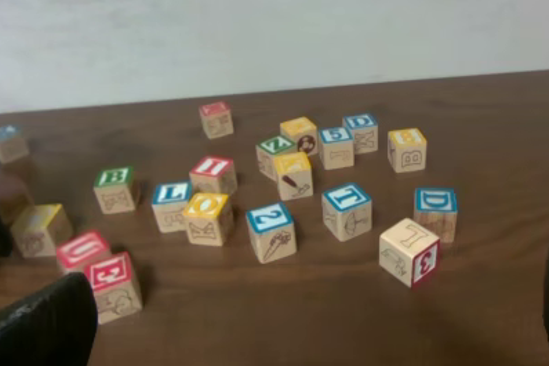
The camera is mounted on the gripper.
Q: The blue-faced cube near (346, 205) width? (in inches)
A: 1.6 in
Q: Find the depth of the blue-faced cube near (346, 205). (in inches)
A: 13.5 in
